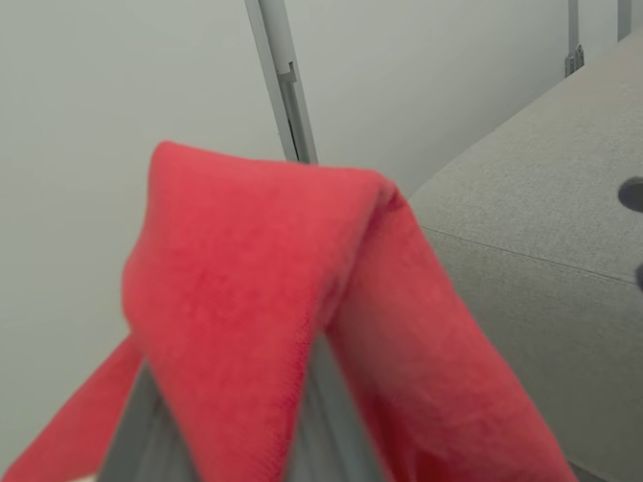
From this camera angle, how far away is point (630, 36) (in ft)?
3.11

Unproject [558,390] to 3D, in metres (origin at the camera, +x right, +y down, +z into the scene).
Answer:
(0.221, 0.140, 0.493)

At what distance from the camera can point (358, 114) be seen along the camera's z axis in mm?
891

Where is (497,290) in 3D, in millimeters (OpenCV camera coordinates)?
(172, 47, 501)

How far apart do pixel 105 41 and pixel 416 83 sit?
662mm

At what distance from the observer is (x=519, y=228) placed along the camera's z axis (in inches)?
19.81

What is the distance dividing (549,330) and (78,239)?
20.99 inches

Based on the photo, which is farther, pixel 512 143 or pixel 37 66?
pixel 512 143

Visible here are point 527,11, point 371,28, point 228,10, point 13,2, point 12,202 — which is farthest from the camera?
point 527,11

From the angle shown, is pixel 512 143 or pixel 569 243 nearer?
pixel 569 243

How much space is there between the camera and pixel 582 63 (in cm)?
151.6

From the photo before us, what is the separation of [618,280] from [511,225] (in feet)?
0.36

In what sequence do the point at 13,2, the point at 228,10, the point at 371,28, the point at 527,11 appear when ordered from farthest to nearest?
the point at 527,11
the point at 371,28
the point at 228,10
the point at 13,2

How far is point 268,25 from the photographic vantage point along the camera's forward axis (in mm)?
700

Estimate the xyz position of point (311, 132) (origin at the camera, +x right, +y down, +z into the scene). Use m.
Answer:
(-0.016, -0.192, 0.818)

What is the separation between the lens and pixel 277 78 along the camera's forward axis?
2.431ft

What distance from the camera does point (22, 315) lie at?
540 millimetres

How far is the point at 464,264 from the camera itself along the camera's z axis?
52.7cm

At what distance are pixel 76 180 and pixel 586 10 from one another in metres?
1.53

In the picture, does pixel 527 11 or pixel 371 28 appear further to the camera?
pixel 527 11

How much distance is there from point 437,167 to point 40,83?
0.86m

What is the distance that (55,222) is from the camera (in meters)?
0.54

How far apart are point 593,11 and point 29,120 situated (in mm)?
1567
